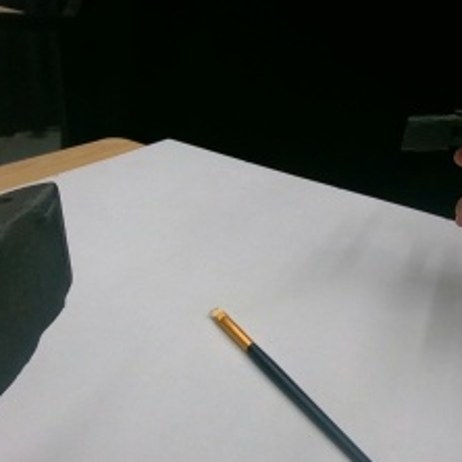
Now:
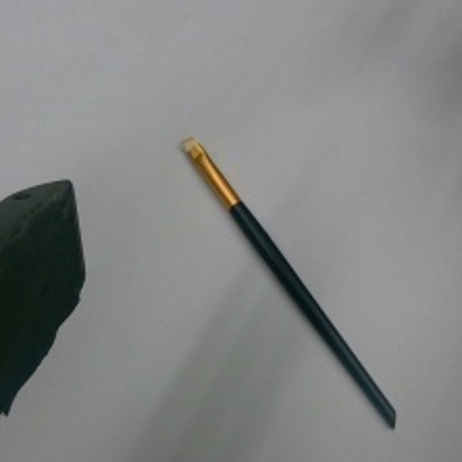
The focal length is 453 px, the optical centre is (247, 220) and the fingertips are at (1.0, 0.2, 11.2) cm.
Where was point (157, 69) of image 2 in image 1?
[191, 274]
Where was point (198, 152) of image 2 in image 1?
[222, 316]
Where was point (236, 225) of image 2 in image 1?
[251, 361]
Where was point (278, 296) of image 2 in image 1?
[288, 408]
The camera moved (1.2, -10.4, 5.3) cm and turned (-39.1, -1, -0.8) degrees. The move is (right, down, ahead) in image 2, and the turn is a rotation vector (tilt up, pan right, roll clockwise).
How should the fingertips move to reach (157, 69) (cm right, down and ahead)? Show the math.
In image 1: (191, 274)
Lens distortion: small
Without the rotation = (191, 274) rotated by (39.1, 1, 0.8) degrees = (192, -67)
Disparity in y = -67 - 69 = -136 px
Pixels from centre = -67 - 220 = -287 px
Depth = (focal length × move down - pixels from centre × move ahead) / disparity = (453 × (-10.4) - (-287) × 5.3) / (-136) = (-4711.2 - (-1521.1)) / (-136) = -3190.1 / (-136) = 23.5 cm
Right of the camera = (x - centre x) × depth / focal length = (157 - 247) × 23.5 / 453 = -4.7 cm
Down from the camera = (y - centre y) × depth / focal length = (69 - 220) × 23.5 / 453 = -7.8 cm
From the fingertips = (right, down, depth) - fingertips = (-4.7, -7.8, 23.5) - (1.0, 0.2, 11.2) = (-5.7, -8.0, 12.3) cm
Between the fingers? no
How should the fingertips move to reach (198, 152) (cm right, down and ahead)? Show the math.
In image 1: (222, 316)
Lens distortion: small
Without the rotation = (222, 316) rotated by (39.1, 1, 0.8) degrees = (229, -12)
Disparity in y = -12 - 152 = -164 px
Pixels from centre = -12 - 220 = -232 px
Depth = (focal length × move down - pixels from centre × move ahead) / disparity = (453 × (-10.4) - (-232) × 5.3) / (-164) = (-4711.2 - (-1229.6)) / (-164) = -3481.6 / (-164) = 21.2 cm
Right of the camera = (x - centre x) × depth / focal length = (198 - 247) × 21.2 / 453 = -2.3 cm
Down from the camera = (y - centre y) × depth / focal length = (152 - 220) × 21.2 / 453 = -3.2 cm
From the fingertips = (right, down, depth) - fingertips = (-2.3, -3.2, 21.2) - (1.0, 0.2, 11.2) = (-3.3, -3.4, 10.0) cm
Between the fingers? no
